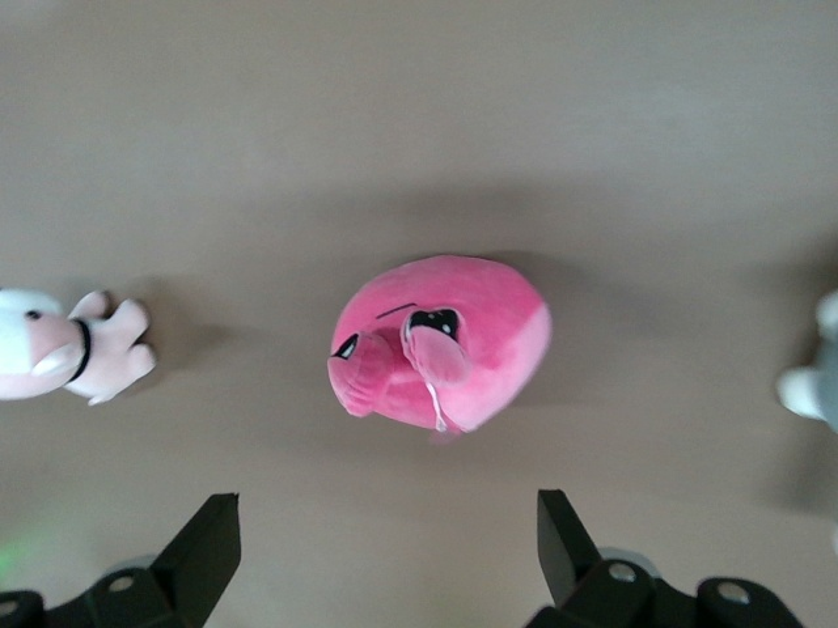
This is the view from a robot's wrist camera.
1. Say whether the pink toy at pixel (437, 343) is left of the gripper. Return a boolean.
false
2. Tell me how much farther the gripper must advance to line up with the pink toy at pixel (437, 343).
Roughly 15.4 centimeters.
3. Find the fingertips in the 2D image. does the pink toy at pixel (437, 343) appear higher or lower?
Higher.
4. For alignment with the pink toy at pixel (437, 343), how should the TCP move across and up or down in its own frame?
Right by 2.2 centimeters and up by 2.5 centimeters.
